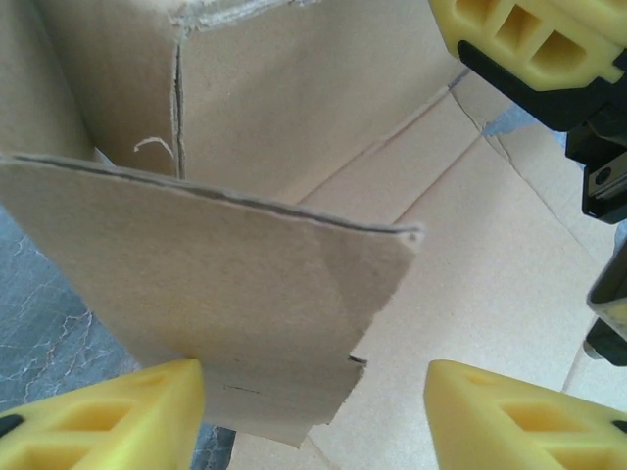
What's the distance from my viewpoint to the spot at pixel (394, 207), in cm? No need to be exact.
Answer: 26 centimetres.
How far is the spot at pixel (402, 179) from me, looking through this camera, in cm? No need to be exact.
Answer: 28 centimetres.
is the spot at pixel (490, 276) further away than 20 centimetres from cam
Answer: Yes.
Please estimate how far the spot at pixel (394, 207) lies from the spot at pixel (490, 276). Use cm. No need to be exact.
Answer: 9 centimetres.
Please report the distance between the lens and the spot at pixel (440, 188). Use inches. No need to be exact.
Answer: 11 inches.
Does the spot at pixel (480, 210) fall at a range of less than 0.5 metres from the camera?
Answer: Yes.
